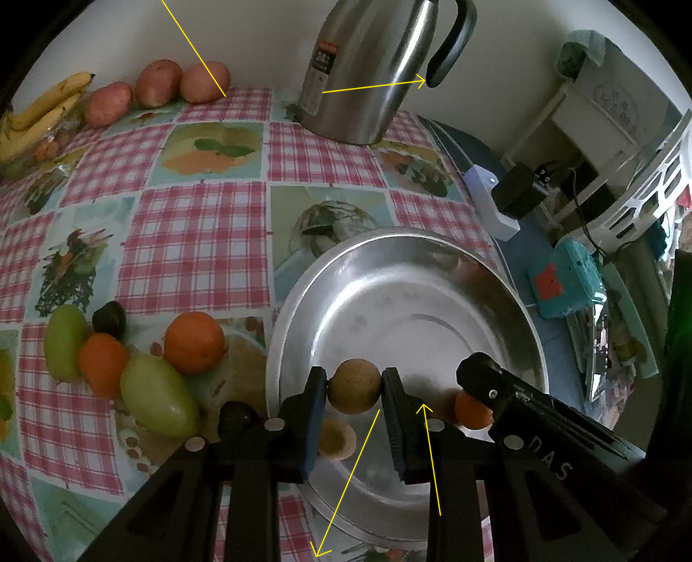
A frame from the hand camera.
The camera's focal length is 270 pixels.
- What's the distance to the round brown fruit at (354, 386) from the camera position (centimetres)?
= 11.2
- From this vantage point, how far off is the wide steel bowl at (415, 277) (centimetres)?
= 21.8
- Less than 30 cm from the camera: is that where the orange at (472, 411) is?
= yes
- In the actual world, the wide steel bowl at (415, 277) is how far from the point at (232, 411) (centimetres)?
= 17.0
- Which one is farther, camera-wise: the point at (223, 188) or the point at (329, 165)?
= point at (329, 165)
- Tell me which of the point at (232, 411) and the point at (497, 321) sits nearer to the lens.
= point at (232, 411)
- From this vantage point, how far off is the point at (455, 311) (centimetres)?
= 22.1
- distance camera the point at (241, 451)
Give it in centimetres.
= 6.7
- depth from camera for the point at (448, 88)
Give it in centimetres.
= 34.4
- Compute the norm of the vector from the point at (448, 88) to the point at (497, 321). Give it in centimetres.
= 43.2
